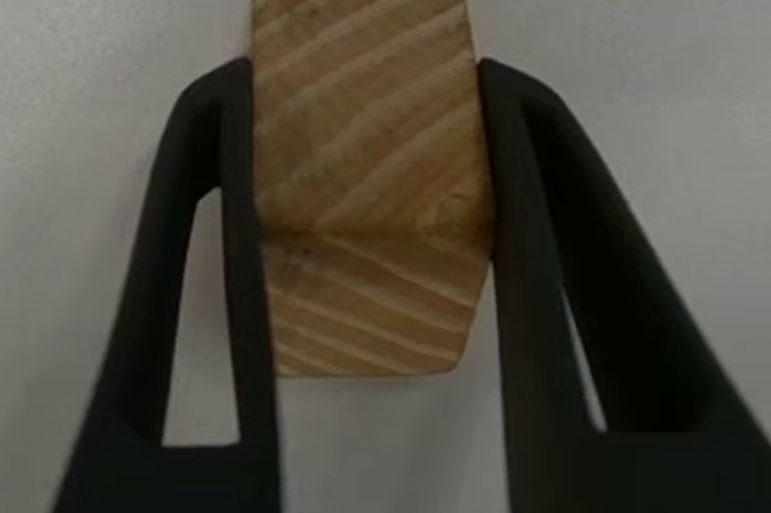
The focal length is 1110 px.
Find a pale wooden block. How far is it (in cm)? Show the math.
Position in the image: (373, 163)
Opposite edges: (255, 180), (488, 173)
Apparent size = √((488 − 255)² + (180 − 173)²) = 233 px
Real size ≈ 2.3 cm
Distance = focal length × real size / apparent size = 1110 × 2.3 / 233 = 11.0 cm
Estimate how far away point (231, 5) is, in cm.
13.1
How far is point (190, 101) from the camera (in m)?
0.11
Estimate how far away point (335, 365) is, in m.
0.12
